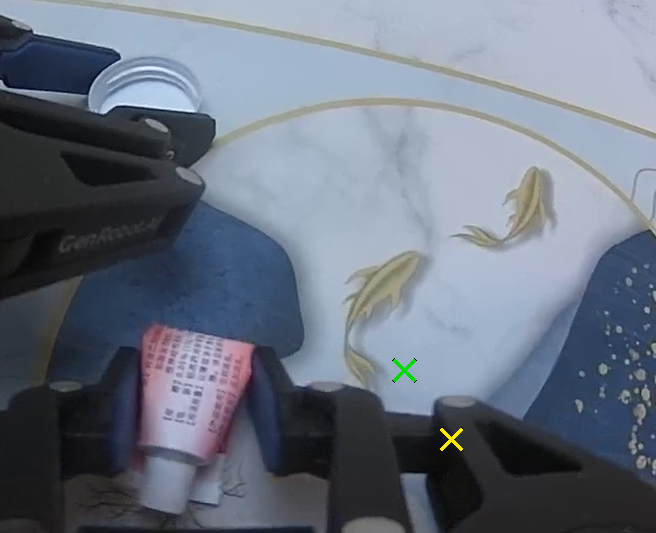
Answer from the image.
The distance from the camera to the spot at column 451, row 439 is 0.09 meters.
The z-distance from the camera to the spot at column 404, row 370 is 0.19 meters.
